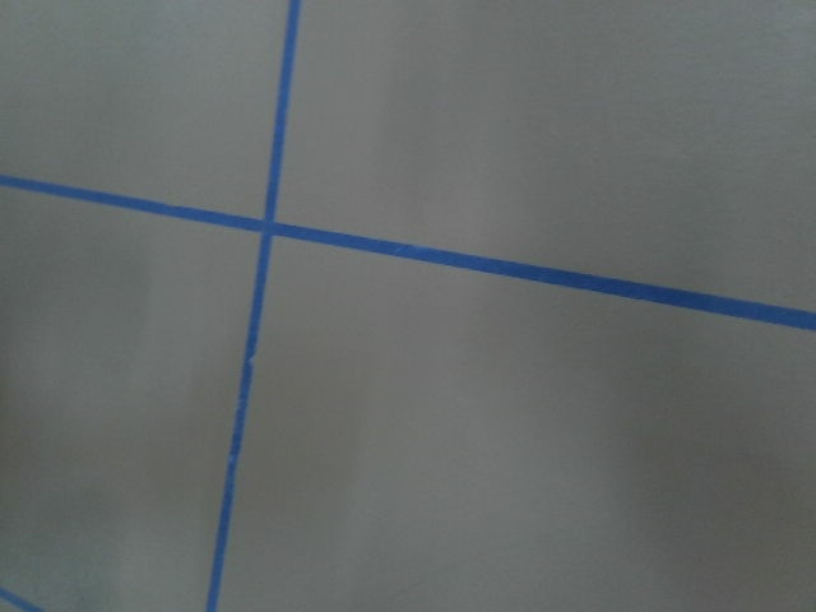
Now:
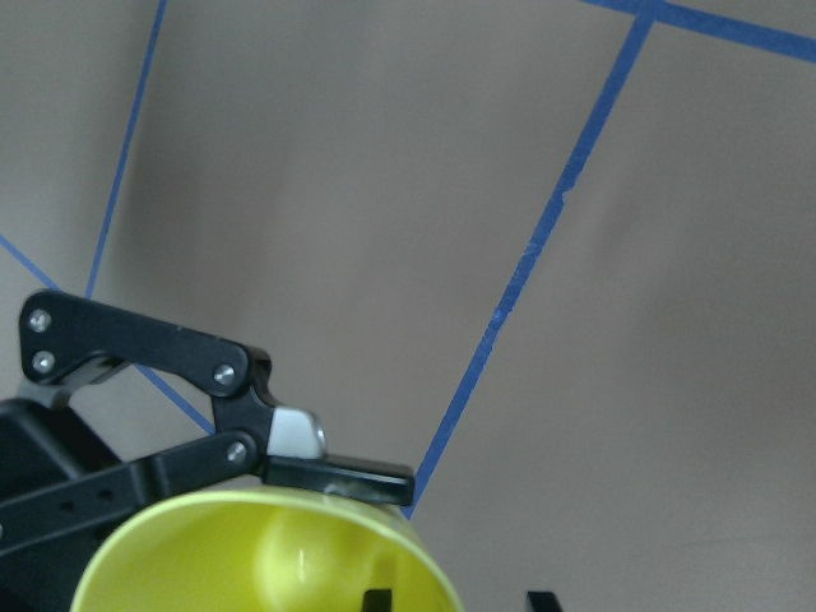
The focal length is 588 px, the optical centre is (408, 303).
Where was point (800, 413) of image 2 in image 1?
[420, 482]
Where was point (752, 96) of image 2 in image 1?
[338, 277]
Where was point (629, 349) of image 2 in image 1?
[315, 464]
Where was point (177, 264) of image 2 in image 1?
out of view
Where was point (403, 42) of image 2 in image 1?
[120, 268]
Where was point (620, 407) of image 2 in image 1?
[321, 508]
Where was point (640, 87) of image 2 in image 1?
[275, 280]
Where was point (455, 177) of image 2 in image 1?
[177, 362]
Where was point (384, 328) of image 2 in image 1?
[153, 489]
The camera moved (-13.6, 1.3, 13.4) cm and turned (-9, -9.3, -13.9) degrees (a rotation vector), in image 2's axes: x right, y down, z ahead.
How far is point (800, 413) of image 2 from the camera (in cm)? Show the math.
Same point in image 1: (420, 482)
Lens distortion: small
Corrected for the turn = (420, 482) rotated by (9, 9.3, 13.9) degrees = (482, 396)
Parallax in x = 482 − 800 = -318 px
Pixels from centre = 482 − 408 = 74 px
Depth = (focal length × move right − pixels from centre × move ahead) / parallax = (588 × (-13.6) − 74 × 13.4) / (-318) = (-7996.8 − 991.6) / (-318) = -8988.4 / (-318) = 28.3 cm
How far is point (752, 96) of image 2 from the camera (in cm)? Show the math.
Same point in image 1: (338, 277)
Lens distortion: small
Corrected for the turn = (338, 277) rotated by (9, 9.3, 13.9) degrees = (452, 179)
Parallax in x = 452 − 752 = -300 px
Pixels from centre = 452 − 408 = 44 px
Depth = (focal length × move right − pixels from centre × move ahead) / parallax = (588 × (-13.6) − 44 × 13.4) / (-300) = (-7996.8 − 589.6) / (-300) = -8586.4 / (-300) = 28.6 cm
